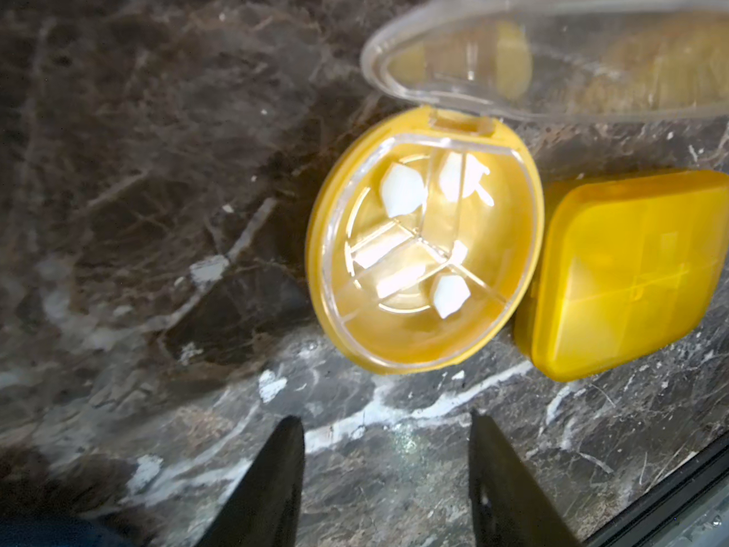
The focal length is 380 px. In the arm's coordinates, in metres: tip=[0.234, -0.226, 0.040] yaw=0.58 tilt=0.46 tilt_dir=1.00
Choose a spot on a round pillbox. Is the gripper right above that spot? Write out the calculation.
Round pillbox: pixel (425, 239)
Where the gripper would land: (345, 365)
Error right in the image ≈ 0.022 m
Error up in the image ≈ 0.041 m
Image right, in the arm's axes = (cos(yaw), sin(yaw)) = (cos(0.58), sin(0.58)) = (0.836, 0.548)
Image up, in the arm's axes = (-sin(yaw), cos(yaw)) = (-0.548, 0.836)
Move = error right × image right + error up × image up = 0.022 × (0.836, 0.548) + 0.041 × (-0.548, 0.836) = (-0.004, 0.046) m
New position = tip + move = (0.234, -0.226) + (-0.004, 0.046) = (0.230, -0.180) m
Length of the move = √((-0.004)² + 0.046²) = 0.046 m
Lined up (within 0.02 m)? 0.046 ≥ 0.02, so no
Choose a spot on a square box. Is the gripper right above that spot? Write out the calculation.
Square box: pixel (631, 269)
Where the gripper would land: (345, 365)
Error right in the image ≈ 0.100 m
Error up in the image ≈ 0.023 m
Image right, in the arm's axes = (cos(yaw), sin(yaw)) = (cos(0.58), sin(0.58)) = (0.836, 0.548)
Image up, in the arm's axes = (-sin(yaw), cos(yaw)) = (-0.548, 0.836)
Move = error right × image right + error up × image up = 0.100 × (0.836, 0.548) + 0.023 × (-0.548, 0.836) = (0.071, 0.074) m
New position = tip + move = (0.234, -0.226) + (0.071, 0.074) = (0.305, -0.152) m
Length of the move = √(0.071² + 0.074²) = 0.103 m
Lined up (within 0.02 m)? 0.103 ≥ 0.02, so no
